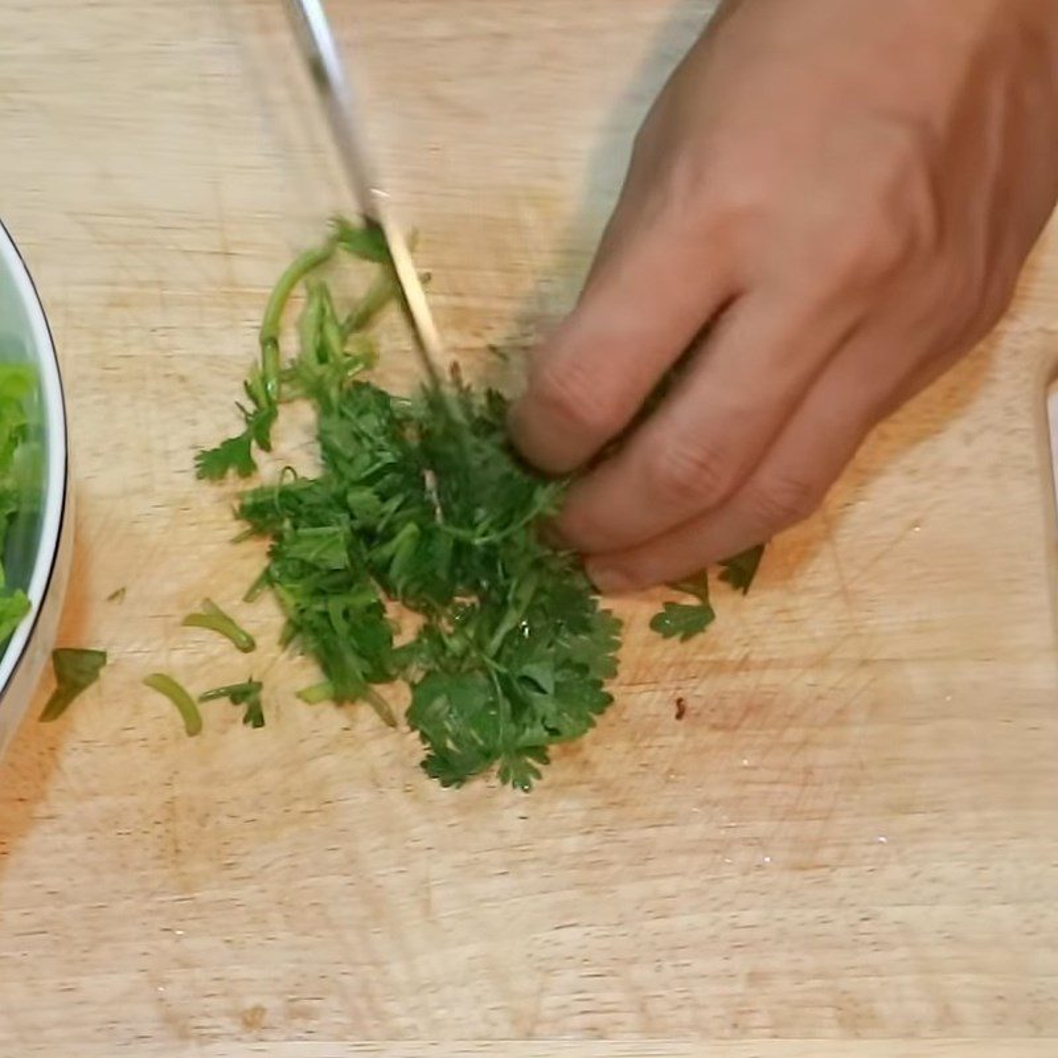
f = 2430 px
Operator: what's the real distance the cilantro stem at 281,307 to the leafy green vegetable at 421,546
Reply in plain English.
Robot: It's about 6.9cm.
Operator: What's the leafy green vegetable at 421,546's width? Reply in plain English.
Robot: The leafy green vegetable at 421,546: about 8.9cm.
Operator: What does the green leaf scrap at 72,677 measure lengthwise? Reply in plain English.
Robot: About 1.8cm, I think.
